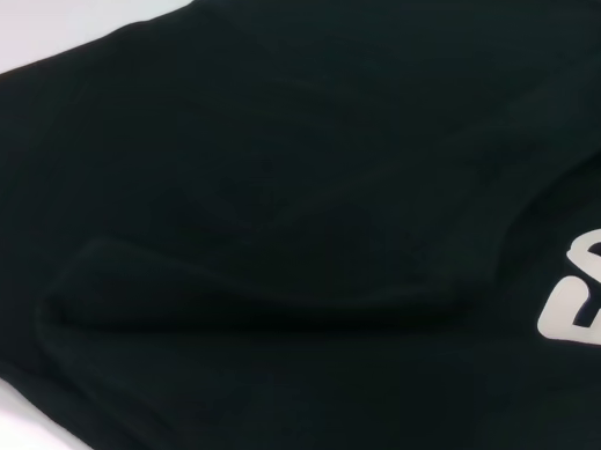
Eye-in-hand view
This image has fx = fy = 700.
Of the surface at (6, 281) and the surface at (17, 159), nearest the camera position is the surface at (6, 281).
The surface at (583, 410) sits twenty-six centimetres from the camera.
The actual distance between the surface at (17, 159) and the surface at (442, 169) is close to twenty-three centimetres.
Between the surface at (598, 288) and the surface at (589, 71), the object deeper in the scene is the surface at (589, 71).
Looking at the surface at (442, 169) and the surface at (197, 65), the one further back is the surface at (197, 65).
The vector from the surface at (583, 410) to the surface at (589, 71) has a length of twenty-eight centimetres.
The direct distance between the surface at (598, 288) and the surface at (6, 281) works out to twenty-five centimetres.
